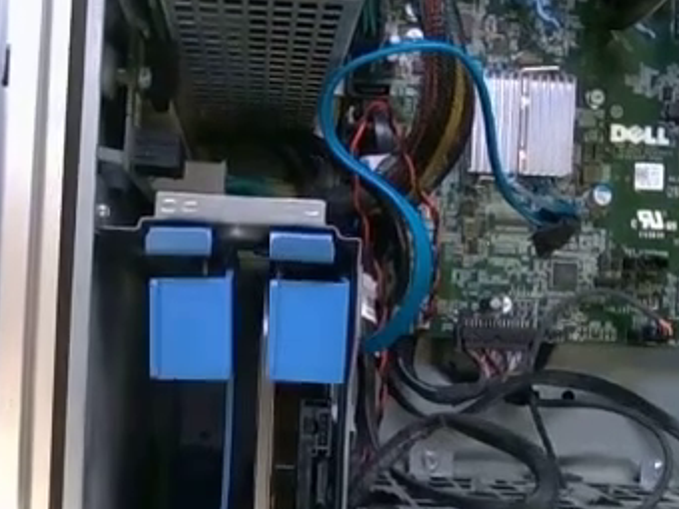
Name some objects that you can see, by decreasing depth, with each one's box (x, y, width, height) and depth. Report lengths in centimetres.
- black cable: [525, 287, 148, 82]; 34.4 cm
- black cable: [391, 337, 106, 70]; 34.3 cm
- silver heatsink: [469, 72, 108, 106]; 33.6 cm

